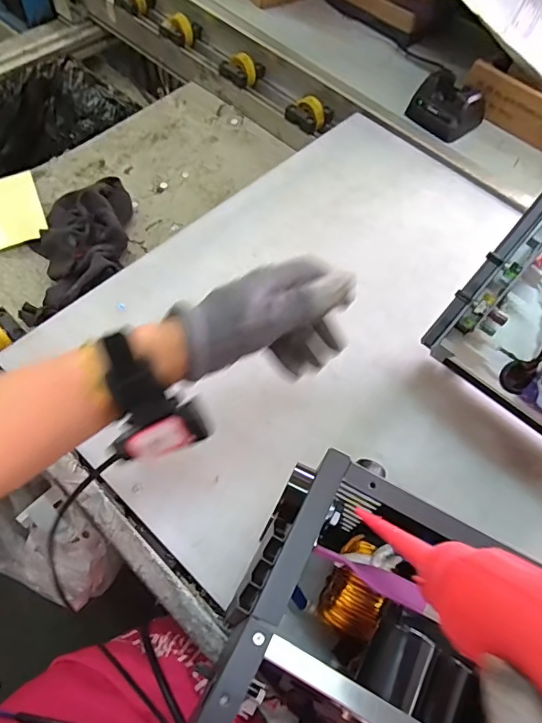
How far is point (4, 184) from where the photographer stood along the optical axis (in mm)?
720

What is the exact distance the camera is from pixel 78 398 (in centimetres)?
29.6

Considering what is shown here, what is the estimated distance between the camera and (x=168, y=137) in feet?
2.63

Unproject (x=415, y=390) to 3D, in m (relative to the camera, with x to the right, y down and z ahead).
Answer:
(0.148, 0.033, 0.500)

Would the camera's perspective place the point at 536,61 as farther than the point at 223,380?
Yes

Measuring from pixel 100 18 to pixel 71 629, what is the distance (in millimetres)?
1198

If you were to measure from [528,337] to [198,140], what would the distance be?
61.5cm

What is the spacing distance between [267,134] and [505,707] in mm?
821

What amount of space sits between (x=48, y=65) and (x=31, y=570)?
88.0 centimetres

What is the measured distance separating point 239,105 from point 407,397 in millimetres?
594

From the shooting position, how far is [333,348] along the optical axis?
0.39m

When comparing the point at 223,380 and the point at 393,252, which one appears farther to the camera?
the point at 393,252

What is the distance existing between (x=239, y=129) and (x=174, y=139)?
10.5 cm

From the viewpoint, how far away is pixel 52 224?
67.0 centimetres

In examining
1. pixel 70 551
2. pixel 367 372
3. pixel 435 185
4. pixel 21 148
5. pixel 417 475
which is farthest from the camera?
pixel 21 148

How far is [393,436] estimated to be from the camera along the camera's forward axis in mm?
473

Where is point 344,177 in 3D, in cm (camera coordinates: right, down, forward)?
(9.3, -23.1, 65.0)

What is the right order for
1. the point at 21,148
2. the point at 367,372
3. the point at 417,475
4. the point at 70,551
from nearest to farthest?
the point at 417,475, the point at 367,372, the point at 70,551, the point at 21,148

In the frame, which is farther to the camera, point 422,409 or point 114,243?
point 114,243

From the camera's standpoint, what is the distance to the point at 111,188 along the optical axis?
68.0 centimetres

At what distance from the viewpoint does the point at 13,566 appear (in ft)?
1.65

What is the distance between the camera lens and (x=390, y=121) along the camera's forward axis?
0.73 m

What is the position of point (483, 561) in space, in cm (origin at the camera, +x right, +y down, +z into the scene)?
(7.6, 7.2, 16.8)
